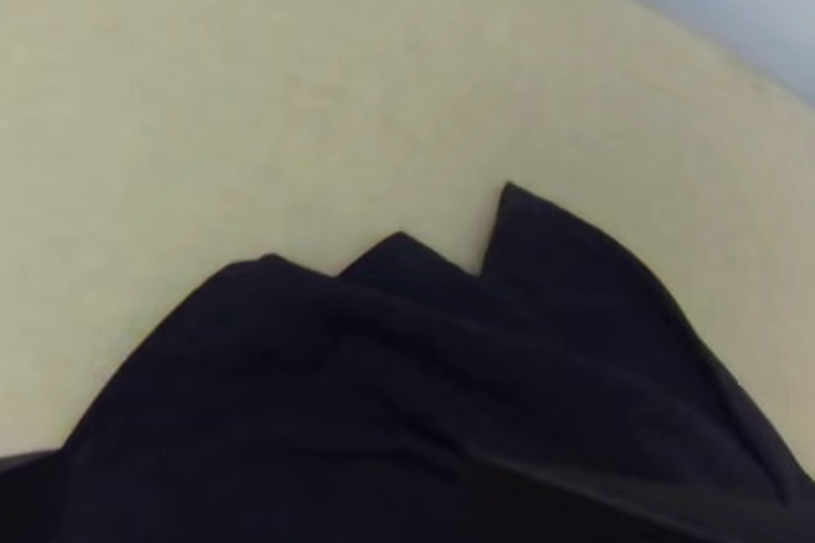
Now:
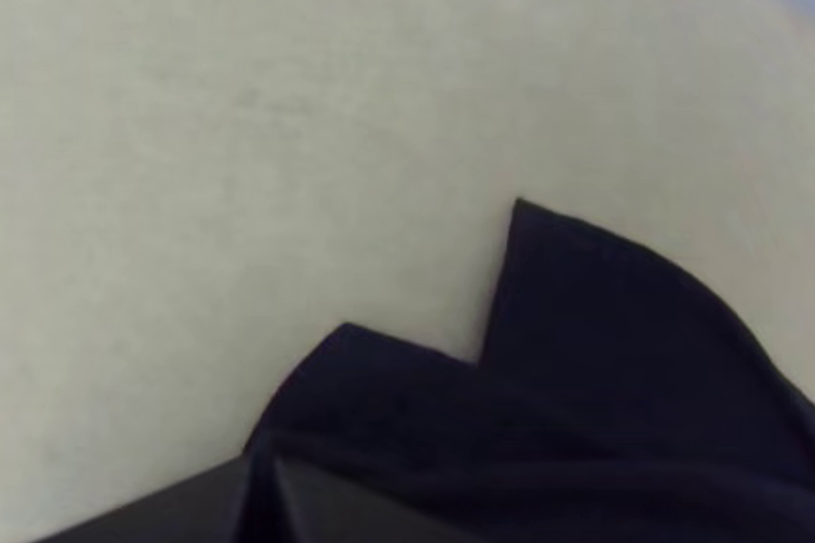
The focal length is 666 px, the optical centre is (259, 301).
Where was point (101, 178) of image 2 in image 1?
[178, 126]
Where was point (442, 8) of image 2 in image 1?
[444, 30]
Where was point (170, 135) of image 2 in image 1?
[233, 101]
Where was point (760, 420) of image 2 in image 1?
[670, 366]
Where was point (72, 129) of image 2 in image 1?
[156, 87]
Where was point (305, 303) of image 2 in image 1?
[333, 235]
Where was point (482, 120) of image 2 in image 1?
[467, 117]
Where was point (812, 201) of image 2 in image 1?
[728, 209]
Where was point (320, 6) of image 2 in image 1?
[352, 17]
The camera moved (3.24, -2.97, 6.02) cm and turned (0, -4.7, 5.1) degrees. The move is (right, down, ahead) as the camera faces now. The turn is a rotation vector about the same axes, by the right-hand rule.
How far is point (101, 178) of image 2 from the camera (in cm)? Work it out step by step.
Same point in image 1: (178, 126)
Lens distortion: small
Corrected for the turn = (178, 126) rotated by (0, 4.7, -5.1) degrees = (218, 133)
Disparity in x = 218 - 101 = 117 px
Pixels from centre = 218 - 259 = -41 px
Depth = (focal length × move right - pixels from centre × move ahead) / disparity = (666 × 3.24 - (-41) × 6.02) / 117 = (2157.84 - (-246.82)) / 117 = 2404.66 / 117 = 20.6 cm
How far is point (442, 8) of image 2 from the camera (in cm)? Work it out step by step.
Same point in image 1: (444, 30)
Lens distortion: too large to triangulate
Depth by eye ≈ 22.6 cm
